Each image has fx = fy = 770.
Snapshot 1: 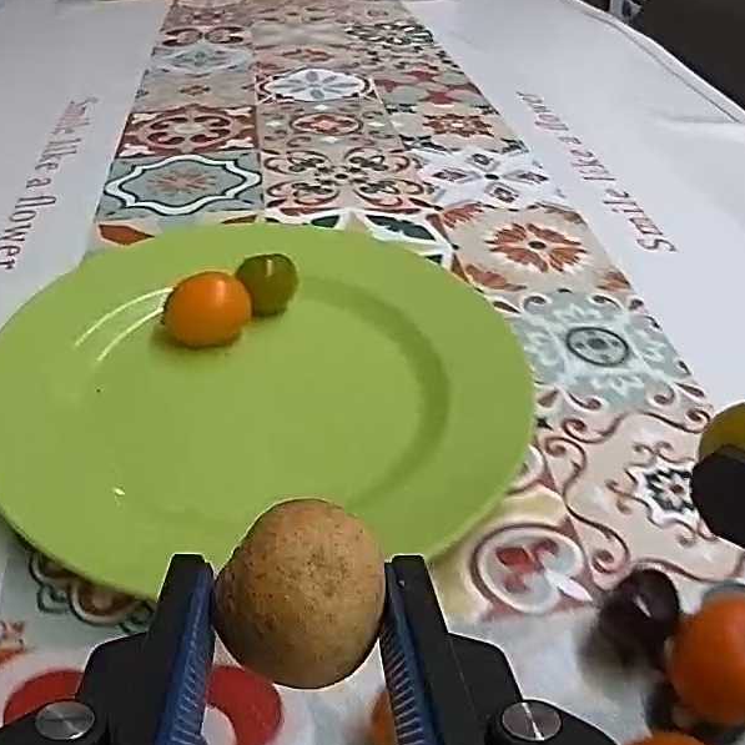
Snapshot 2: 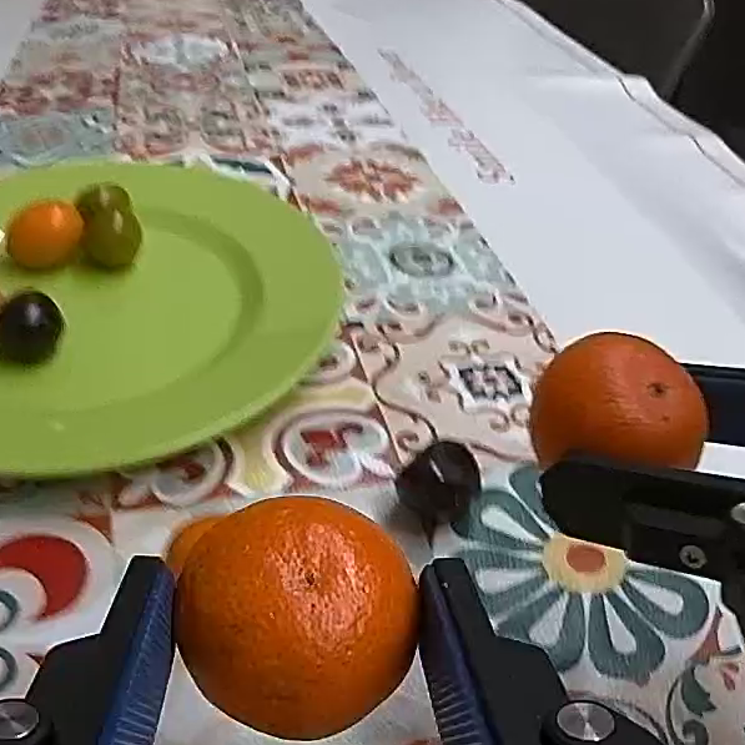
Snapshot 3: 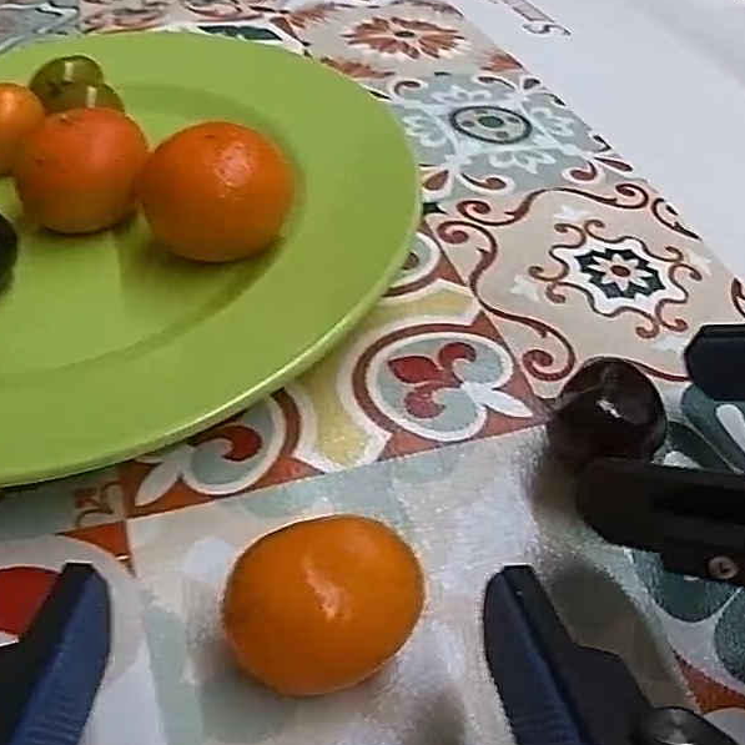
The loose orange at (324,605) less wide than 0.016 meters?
no

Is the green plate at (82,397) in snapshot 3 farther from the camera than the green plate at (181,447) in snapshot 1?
no

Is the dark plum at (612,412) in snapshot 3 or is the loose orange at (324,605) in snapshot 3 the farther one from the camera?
the dark plum

